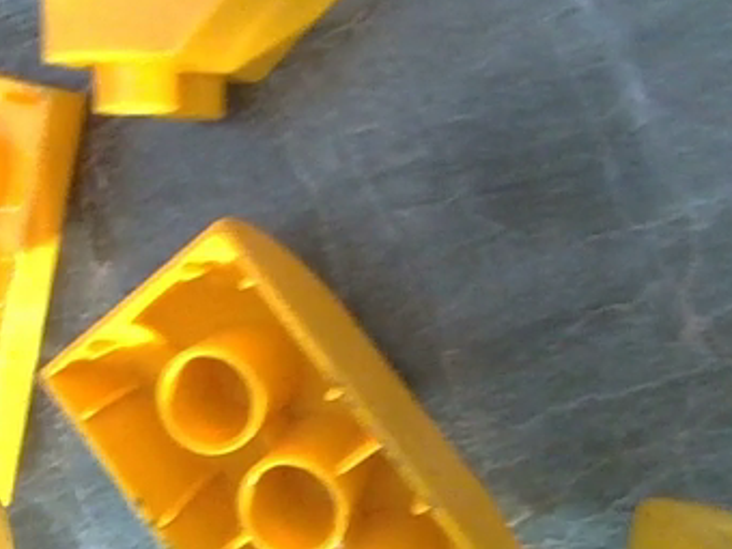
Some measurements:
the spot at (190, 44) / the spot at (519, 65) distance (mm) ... 45
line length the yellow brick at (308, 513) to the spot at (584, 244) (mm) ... 49
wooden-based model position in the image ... Can't see any wooden-based model.
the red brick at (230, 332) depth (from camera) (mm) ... Not visible.
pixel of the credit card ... No credit card visible.
